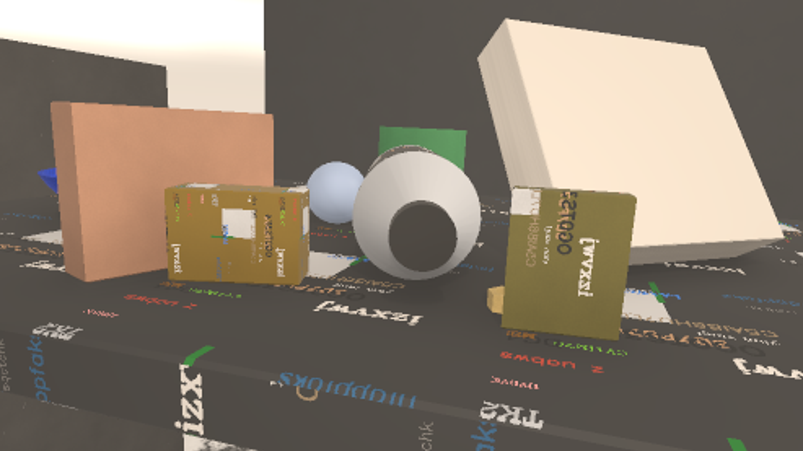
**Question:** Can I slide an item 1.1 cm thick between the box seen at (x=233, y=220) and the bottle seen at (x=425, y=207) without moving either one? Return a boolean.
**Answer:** True

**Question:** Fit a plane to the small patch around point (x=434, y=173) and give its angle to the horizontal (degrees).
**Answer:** 34

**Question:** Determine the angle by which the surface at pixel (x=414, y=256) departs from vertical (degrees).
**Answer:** 0

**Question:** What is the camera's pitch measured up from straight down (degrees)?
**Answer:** 80

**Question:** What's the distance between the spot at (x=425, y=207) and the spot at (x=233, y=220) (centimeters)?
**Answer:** 10.0

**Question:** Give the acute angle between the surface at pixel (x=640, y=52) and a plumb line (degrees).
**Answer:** 33

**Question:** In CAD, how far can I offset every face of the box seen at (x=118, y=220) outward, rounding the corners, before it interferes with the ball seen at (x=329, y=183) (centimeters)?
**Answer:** 7.6

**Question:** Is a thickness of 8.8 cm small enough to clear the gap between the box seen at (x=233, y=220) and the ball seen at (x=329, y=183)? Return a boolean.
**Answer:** True

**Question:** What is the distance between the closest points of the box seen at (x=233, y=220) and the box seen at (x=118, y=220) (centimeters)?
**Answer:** 0.4

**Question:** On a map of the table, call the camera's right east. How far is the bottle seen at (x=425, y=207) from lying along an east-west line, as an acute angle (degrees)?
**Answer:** 89

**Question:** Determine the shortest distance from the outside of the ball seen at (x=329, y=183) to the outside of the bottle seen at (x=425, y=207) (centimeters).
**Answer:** 2.3

